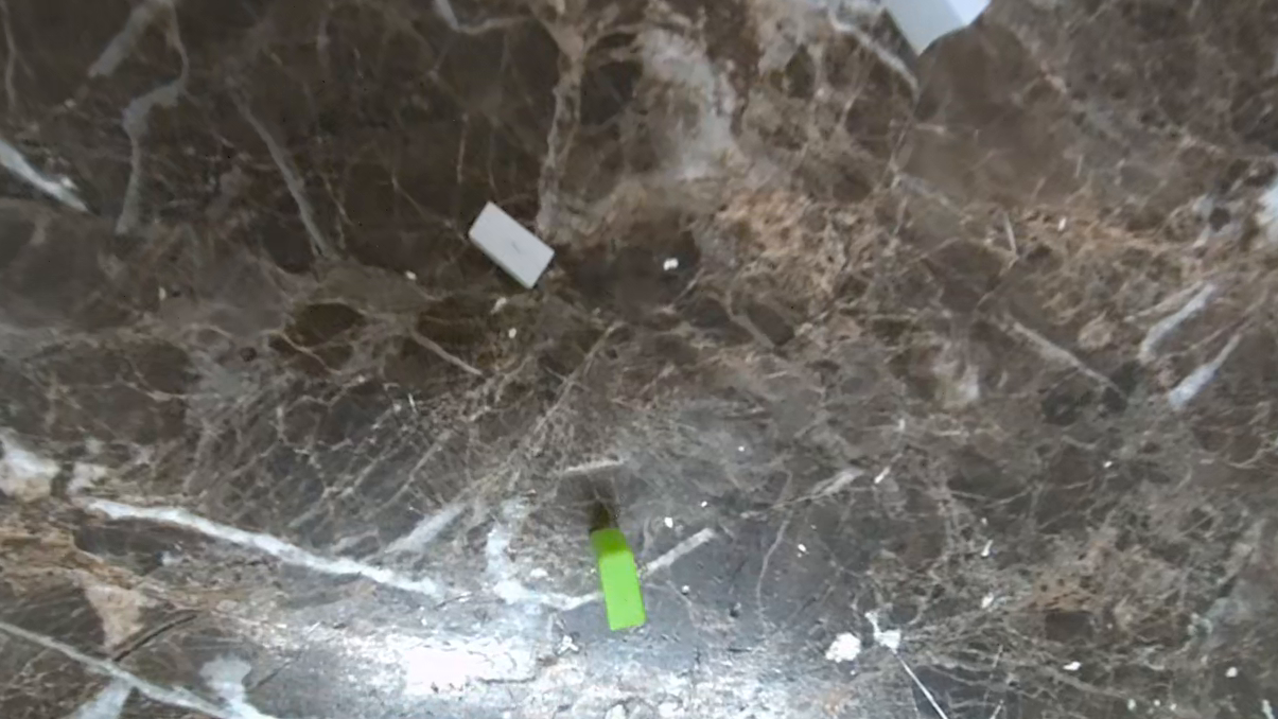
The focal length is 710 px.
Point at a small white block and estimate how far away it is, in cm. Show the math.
Position in the image: (501, 238)
Edges: (476, 218), (543, 271)
Apparent size = √((543 - 476)² + (271 - 218)²) = 85 px
Real size ≈ 1.6 cm
Depth = focal length · real size / apparent size = 710 · 1.6 / 85 = 13.4 cm
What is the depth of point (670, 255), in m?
0.162
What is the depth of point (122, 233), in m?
0.149
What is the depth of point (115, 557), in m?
0.162
